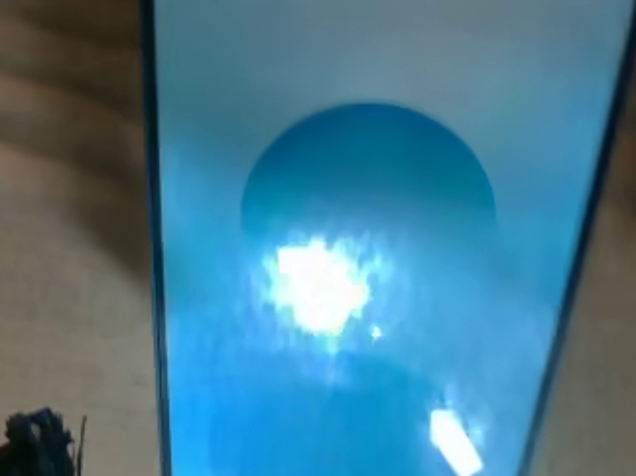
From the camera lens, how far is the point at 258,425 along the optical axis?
127 mm

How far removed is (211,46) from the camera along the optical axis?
0.100 meters

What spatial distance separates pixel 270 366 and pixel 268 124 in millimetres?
46

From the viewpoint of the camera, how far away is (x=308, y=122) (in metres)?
0.102

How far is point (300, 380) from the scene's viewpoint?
0.121 m

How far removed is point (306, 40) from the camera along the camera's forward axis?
9.8cm

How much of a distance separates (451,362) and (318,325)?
2.6cm

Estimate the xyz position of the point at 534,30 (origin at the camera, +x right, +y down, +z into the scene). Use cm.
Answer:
(3.2, -3.1, 9.3)

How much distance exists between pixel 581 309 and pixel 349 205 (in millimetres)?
52

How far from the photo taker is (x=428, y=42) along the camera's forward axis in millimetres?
95

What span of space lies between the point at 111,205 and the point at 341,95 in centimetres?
5.0

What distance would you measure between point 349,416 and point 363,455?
0.010 meters

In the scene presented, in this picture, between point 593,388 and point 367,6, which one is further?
point 593,388

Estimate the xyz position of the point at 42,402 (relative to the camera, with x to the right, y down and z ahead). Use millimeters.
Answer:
(-58, 35, 141)

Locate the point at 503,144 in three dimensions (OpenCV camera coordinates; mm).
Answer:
(30, -15, 100)

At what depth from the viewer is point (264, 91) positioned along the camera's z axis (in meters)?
0.101

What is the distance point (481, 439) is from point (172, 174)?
7.7 centimetres

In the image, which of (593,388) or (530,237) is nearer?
(530,237)

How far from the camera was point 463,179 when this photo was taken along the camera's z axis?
0.102m

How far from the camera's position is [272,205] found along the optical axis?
10.8 centimetres
